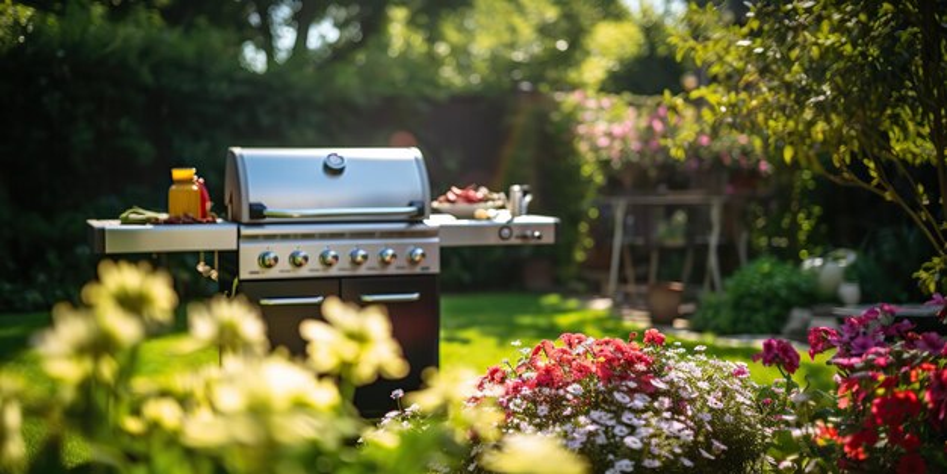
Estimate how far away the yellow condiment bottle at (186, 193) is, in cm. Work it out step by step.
Opposite edges: (184, 167), (184, 216)
True span ≈ 18.8 cm
Span in the image = 216 - 167 = 49 px
Focal length ≈ 1070 px
Distance = focal length * true span / span in the image = 1070 * 18.8 / 49 = 410.5 cm
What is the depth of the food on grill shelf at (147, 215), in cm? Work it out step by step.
Opposite edges: (119, 215), (169, 216)
True span ≈ 18.4 cm
Span in the image = sqrt((169 - 119)^2 + (216 - 215)^2) = 50 px
Distance = focal length * true span / span in the image = 1070 * 18.4 / 50 = 393.8 cm
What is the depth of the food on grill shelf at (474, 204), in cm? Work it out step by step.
Opposite edges: (432, 201), (507, 203)
True span ≈ 33.6 cm
Span in the image = sqrt((507 - 432)^2 + (203 - 201)^2) = 75 px
Distance = focal length * true span / span in the image = 1070 * 33.6 / 75 = 479.4 cm
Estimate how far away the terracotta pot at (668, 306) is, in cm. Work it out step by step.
Opposite edges: (666, 281), (666, 325)
True span ≈ 32.7 cm
Span in the image = 325 - 281 = 44 px
Distance = focal length * true span / span in the image = 1070 * 32.7 / 44 = 795.2 cm
